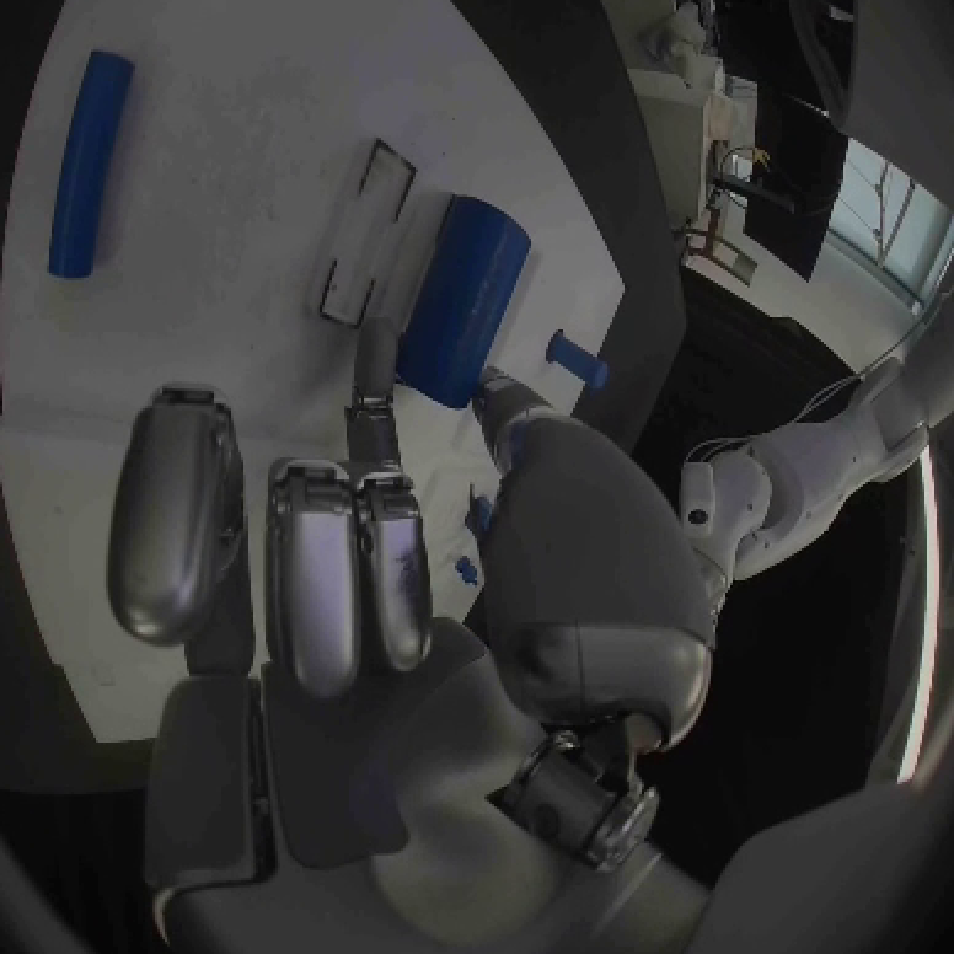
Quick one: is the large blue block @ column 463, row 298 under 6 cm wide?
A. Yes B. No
A
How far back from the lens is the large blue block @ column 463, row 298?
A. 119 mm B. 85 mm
A
